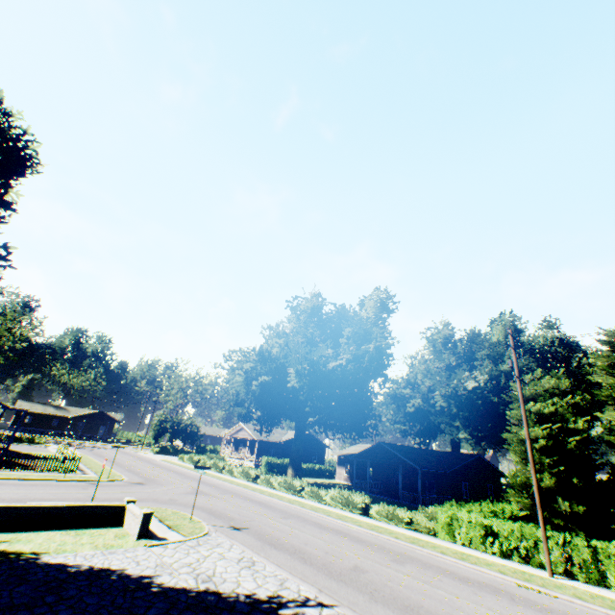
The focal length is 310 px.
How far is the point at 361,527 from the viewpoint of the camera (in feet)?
61.8

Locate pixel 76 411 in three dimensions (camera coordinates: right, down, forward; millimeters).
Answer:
(-57964, 26150, 77125)

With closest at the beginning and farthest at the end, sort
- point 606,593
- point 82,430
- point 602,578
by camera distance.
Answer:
point 606,593
point 602,578
point 82,430

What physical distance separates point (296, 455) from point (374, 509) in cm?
1589

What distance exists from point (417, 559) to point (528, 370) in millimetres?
37147

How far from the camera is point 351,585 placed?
10.5 m

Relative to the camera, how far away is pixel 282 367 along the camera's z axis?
36.2m

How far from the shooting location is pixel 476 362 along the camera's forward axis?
44938 mm

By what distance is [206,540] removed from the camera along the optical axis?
13031 millimetres

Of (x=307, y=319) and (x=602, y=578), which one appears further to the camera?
(x=307, y=319)

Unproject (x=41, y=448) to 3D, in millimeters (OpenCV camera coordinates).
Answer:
(-35454, 18785, 41031)

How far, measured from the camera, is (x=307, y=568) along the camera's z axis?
11500 mm

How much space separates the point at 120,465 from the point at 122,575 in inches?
1191

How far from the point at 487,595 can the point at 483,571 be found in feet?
10.6

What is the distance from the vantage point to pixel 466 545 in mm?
18109

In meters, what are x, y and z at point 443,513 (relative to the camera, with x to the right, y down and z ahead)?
(8.21, 12.44, 18.56)

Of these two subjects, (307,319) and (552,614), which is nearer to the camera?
(552,614)

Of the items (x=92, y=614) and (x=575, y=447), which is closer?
(x=92, y=614)

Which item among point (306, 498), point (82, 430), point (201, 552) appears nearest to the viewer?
point (201, 552)

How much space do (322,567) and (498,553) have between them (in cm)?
1076

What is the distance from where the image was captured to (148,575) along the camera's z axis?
9445 mm

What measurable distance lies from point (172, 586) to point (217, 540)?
4.71 metres

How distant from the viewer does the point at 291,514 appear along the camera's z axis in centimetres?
2036
